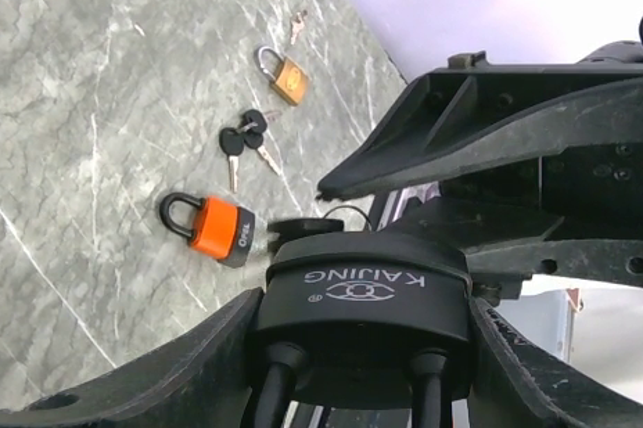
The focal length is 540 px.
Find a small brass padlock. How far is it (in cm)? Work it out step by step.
Position in the image: (287, 81)
Edge pixels: (257, 49), (302, 94)
Span in pixels = √((302 - 257)² + (94 - 49)²) = 64 px
Actual span ≈ 5.7 cm
Depth = focal length · actual span / span in pixels = 540 · 5.7 / 64 = 48.1 cm
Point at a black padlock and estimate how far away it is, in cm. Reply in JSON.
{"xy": [360, 326], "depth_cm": 12.3}
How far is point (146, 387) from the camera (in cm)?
8.2
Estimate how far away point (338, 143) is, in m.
0.571
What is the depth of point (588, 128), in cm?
17.1
